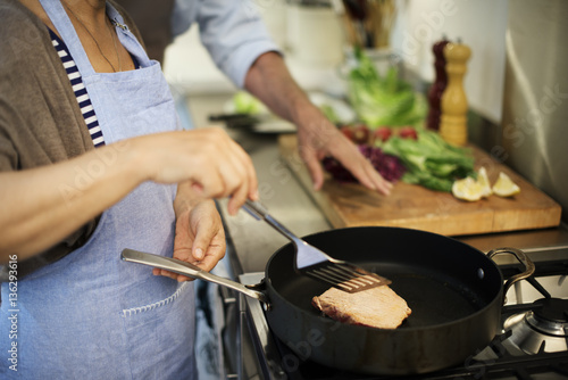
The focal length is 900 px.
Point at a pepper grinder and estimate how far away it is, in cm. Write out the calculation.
Position in the image: (454, 96)
Edge pixels: (453, 143), (458, 42)
Size in pixels = √((458 - 453)² + (143 - 42)²) = 101 px
True size ≈ 19.2 cm
Distance = focal length · true size / size in pixels = 900 · 19.2 / 101 = 171.1 cm
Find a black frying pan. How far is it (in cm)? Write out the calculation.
Position in the image: (412, 271)
Edge pixels: (123, 257), (501, 305)
Size in pixels = √((501 - 123)² + (305 - 257)²) = 381 px
True size ≈ 49.1 cm
Distance = focal length · true size / size in pixels = 900 · 49.1 / 381 = 116.0 cm
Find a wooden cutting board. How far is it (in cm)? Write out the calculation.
Position in the image: (428, 203)
Edge pixels: (306, 189), (558, 216)
Size in pixels = √((558 - 306)² + (216 - 189)²) = 253 px
True size ≈ 40.1 cm
Distance = focal length · true size / size in pixels = 900 · 40.1 / 253 = 142.6 cm
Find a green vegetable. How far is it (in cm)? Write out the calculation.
Position in the image: (431, 159)
Edge pixels: (382, 145), (474, 173)
Size in pixels = √((474 - 382)² + (173 - 145)²) = 96 px
True size ≈ 16.8 cm
Distance = focal length · true size / size in pixels = 900 · 16.8 / 96 = 157.5 cm
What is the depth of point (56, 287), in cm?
115.1
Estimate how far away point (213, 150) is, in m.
0.996
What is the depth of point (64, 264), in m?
1.146
